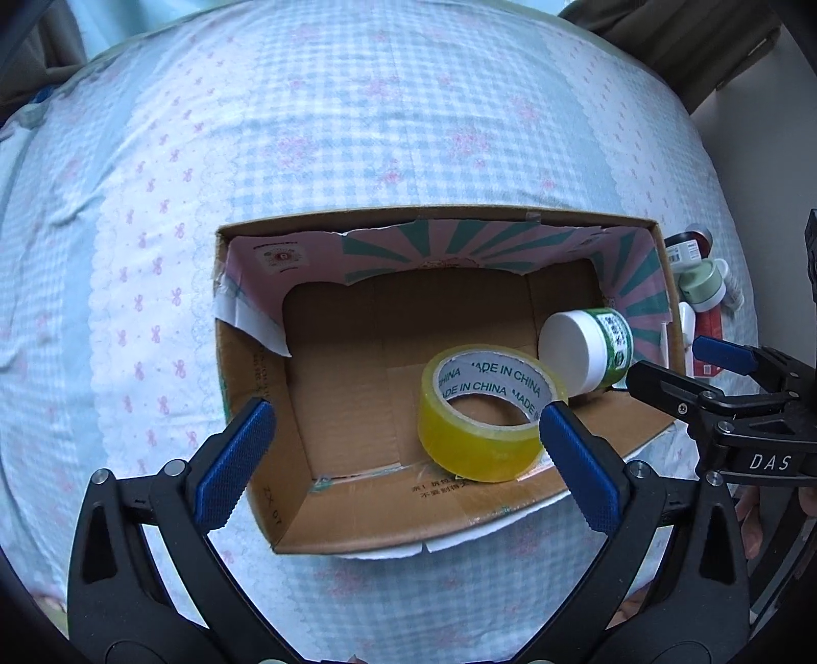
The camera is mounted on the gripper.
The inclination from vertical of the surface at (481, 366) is 53°.
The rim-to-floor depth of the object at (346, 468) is 0.090m.
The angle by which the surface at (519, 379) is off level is 63°.
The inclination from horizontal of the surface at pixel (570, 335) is 85°.
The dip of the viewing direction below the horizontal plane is 80°.
